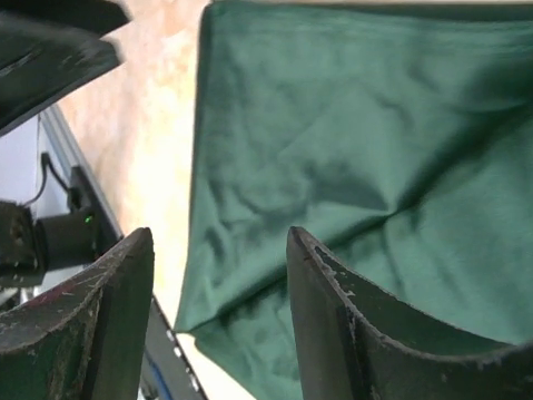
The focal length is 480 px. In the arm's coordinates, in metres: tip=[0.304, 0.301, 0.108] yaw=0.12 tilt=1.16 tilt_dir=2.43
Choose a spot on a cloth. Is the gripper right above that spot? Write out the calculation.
Cloth: at (460, 134)
Spot straight below the gripper: (393, 208)
Error right in the picture ≈ 0.028 m
Error up in the picture ≈ 0.031 m
Picture right, in the arm's axes = (cos(yaw), sin(yaw)) = (cos(0.12), sin(0.12)) = (0.993, 0.120)
Picture up, in the arm's axes = (-sin(yaw), cos(yaw)) = (-0.120, 0.993)
Move = error right × picture right + error up × picture up = 0.028 × (0.993, 0.120) + 0.031 × (-0.120, 0.993) = (0.024, 0.034) m
Goal = tip + move = (0.304, 0.301) + (0.024, 0.034) = (0.328, 0.335) m
Length of the move = √(0.024² + 0.034²) = 0.042 m
Lined up (within 0.02 m)? 0.042 ≥ 0.02, so no
